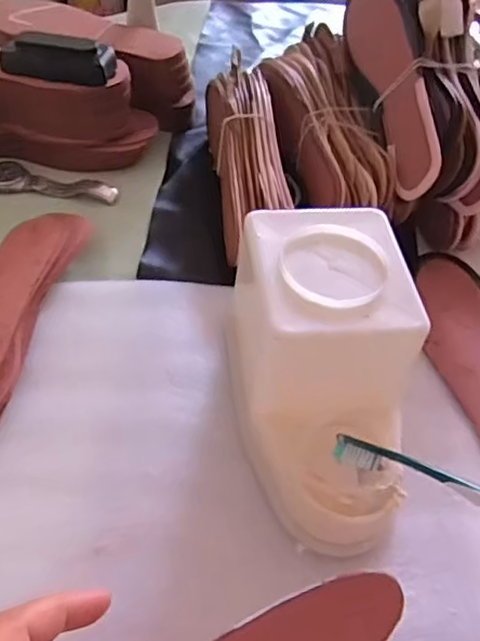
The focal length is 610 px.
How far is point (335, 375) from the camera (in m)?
0.337
